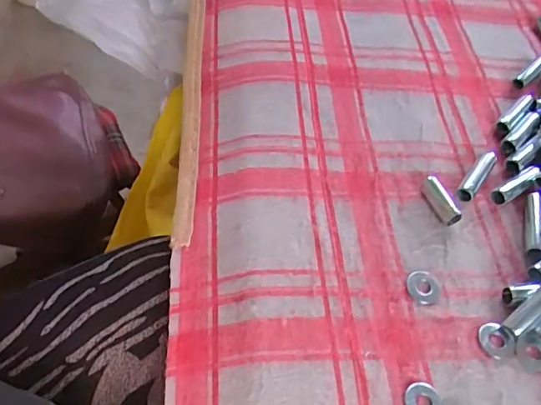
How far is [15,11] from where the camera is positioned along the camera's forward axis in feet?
3.269

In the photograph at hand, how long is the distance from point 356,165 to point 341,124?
3.5cm

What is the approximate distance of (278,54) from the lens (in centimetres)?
35.8

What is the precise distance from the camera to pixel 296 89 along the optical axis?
343mm

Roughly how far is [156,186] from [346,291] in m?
0.321

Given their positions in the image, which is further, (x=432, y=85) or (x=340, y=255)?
(x=432, y=85)

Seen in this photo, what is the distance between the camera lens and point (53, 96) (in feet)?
2.045

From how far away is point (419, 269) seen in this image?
271mm

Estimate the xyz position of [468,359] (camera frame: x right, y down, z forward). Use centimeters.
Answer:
(9.8, 7.8, 24.3)

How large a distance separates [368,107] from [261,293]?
0.161 metres

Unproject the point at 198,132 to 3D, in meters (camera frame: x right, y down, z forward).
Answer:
(-0.050, -0.048, 0.336)

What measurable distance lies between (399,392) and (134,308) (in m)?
0.151

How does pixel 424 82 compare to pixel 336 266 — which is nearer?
pixel 336 266

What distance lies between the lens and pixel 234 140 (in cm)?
31.7

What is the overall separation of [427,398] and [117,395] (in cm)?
16.5

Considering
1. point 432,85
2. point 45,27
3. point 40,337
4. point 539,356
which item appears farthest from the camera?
point 45,27

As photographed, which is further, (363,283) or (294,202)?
(294,202)

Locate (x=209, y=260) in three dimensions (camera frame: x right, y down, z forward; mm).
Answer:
(-35, 33, 275)

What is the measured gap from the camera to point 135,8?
544mm

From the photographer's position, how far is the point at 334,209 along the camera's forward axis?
29.2 cm

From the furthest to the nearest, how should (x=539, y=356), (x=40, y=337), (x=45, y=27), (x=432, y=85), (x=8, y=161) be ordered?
(x=45, y=27), (x=8, y=161), (x=432, y=85), (x=40, y=337), (x=539, y=356)

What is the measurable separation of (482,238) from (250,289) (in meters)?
0.141

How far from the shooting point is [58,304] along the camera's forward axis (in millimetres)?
287
